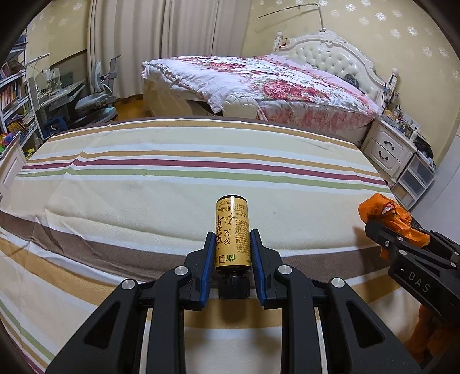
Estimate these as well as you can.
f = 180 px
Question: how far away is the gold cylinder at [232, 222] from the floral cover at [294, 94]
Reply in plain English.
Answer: The distance separating the floral cover at [294, 94] and the gold cylinder at [232, 222] is roughly 65.3cm.

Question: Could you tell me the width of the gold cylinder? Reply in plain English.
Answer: To grasp the gold cylinder, the gripper must open about 2.2cm.

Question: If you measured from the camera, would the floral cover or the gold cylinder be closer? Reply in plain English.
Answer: Weighing the floral cover against the gold cylinder for camera distance, the nearer is the gold cylinder.

